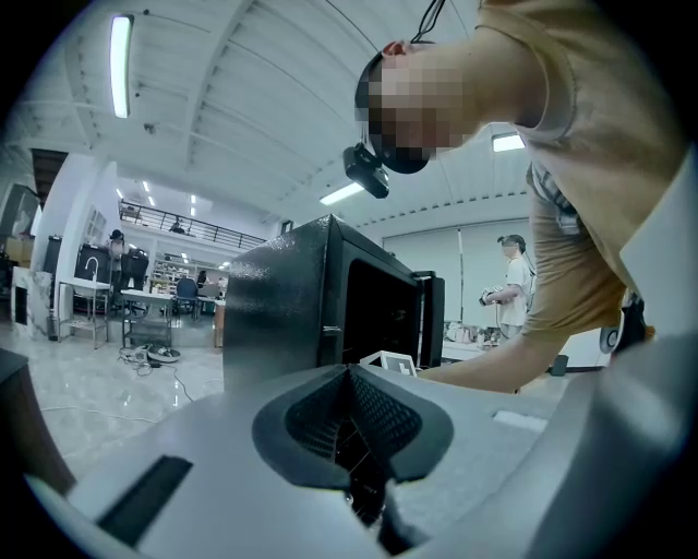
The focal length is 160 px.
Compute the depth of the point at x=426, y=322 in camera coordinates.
0.46 metres
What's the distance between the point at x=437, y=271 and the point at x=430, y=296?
3.30 metres
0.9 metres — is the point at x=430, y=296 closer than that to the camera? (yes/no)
Yes
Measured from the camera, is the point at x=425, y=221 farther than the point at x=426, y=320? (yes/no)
Yes
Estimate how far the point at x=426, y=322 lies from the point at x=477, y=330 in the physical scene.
3.17 metres
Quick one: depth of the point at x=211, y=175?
2.19 metres
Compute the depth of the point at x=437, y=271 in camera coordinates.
3.28 metres
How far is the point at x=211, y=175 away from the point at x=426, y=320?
3.85 metres
